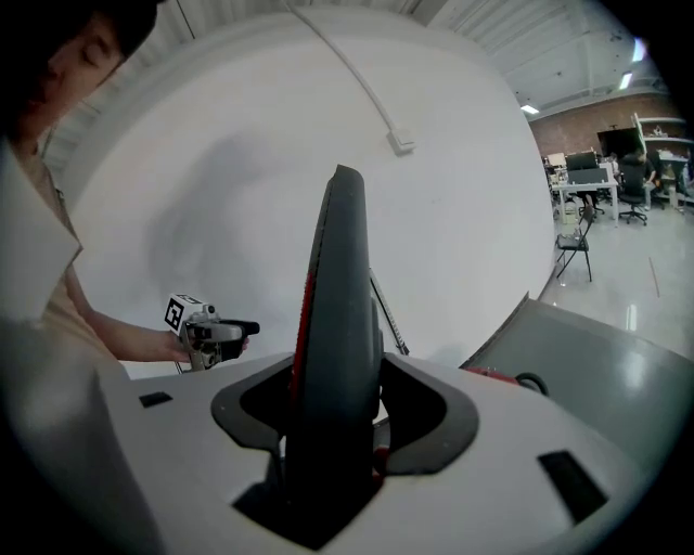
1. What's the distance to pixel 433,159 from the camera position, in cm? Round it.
57 centimeters
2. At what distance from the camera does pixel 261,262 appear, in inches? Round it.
20 inches
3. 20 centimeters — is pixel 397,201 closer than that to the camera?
no
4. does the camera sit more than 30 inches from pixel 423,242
no
